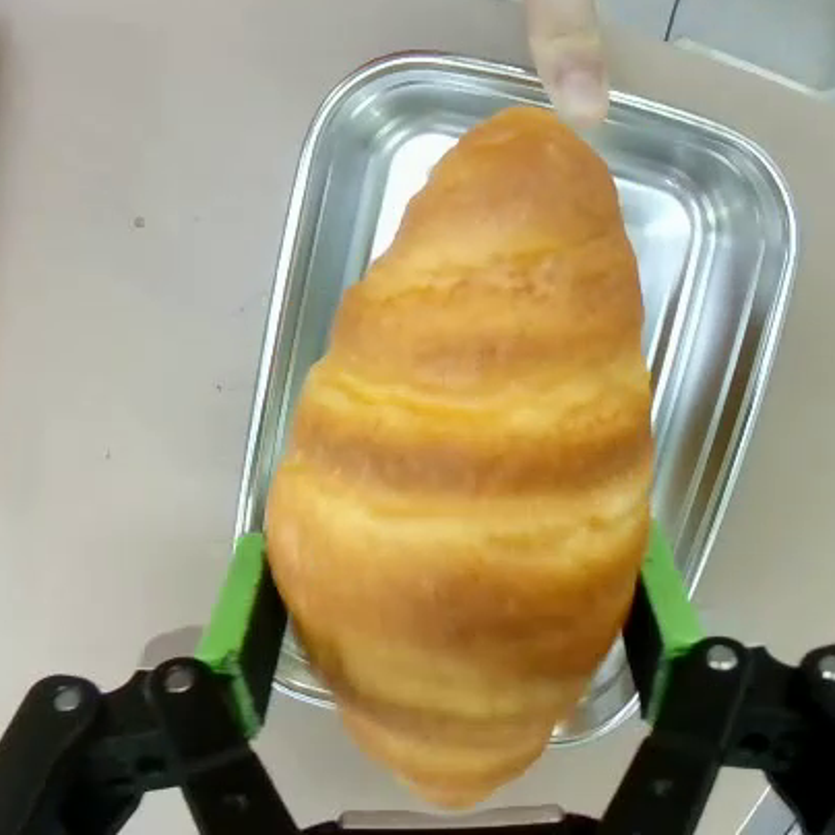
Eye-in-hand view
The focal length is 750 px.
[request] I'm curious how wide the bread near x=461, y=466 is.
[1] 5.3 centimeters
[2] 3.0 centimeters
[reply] 1
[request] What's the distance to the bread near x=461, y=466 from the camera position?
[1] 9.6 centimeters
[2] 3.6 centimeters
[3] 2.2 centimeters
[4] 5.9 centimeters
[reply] 1
